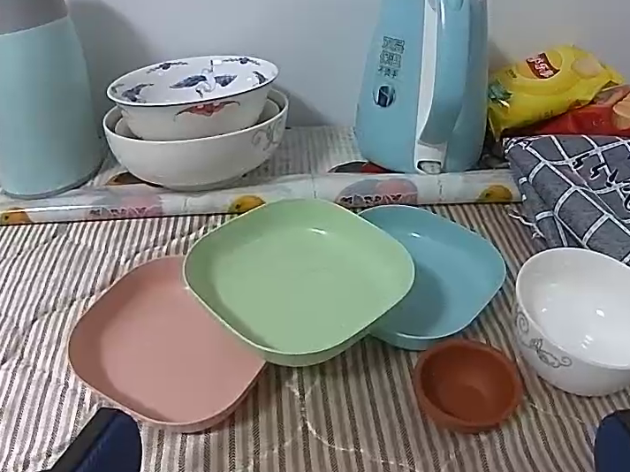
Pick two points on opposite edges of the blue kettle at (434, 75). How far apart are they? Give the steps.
True size ≈ 12.9 cm
Opposite edges: (366, 64), (486, 84)
Size in pixels = √((486 − 366)² + (84 − 64)²) = 122 px
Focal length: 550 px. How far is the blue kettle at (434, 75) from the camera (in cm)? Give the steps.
Depth = focal length × true size / size in pixels = 550 × 12.9 / 122 = 58.2 cm
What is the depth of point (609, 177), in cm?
52.5
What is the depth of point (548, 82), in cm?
60.4
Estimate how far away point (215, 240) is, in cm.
39.3
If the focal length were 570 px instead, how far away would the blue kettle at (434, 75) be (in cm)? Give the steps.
Depth = focal length × true size / size in pixels = 570 × 12.9 / 122 = 60.3 cm
